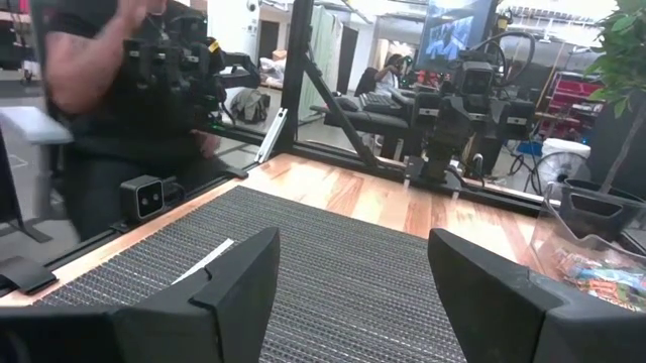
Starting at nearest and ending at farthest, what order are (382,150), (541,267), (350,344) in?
(350,344)
(541,267)
(382,150)

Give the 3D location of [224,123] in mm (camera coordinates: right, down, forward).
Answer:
(-283, -167, 914)

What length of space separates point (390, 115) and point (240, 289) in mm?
1245

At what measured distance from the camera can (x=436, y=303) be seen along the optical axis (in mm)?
376

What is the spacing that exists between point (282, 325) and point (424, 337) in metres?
0.140

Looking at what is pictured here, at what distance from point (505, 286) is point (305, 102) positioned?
803 millimetres

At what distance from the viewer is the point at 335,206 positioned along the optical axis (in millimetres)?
583

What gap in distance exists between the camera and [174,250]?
385 mm

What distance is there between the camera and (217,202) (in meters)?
0.518

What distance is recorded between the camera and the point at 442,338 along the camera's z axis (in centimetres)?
32.5

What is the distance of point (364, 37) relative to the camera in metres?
3.093

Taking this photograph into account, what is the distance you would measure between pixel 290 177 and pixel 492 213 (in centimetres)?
42.5

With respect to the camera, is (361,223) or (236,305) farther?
(361,223)

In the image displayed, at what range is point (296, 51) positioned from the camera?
2.479 feet

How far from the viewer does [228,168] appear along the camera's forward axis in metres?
0.645

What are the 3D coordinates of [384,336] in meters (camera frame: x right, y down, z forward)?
(0.055, 0.147, 0.315)

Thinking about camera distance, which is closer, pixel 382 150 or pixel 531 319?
pixel 531 319

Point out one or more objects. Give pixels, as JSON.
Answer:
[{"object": "person", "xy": [122, 91]}]
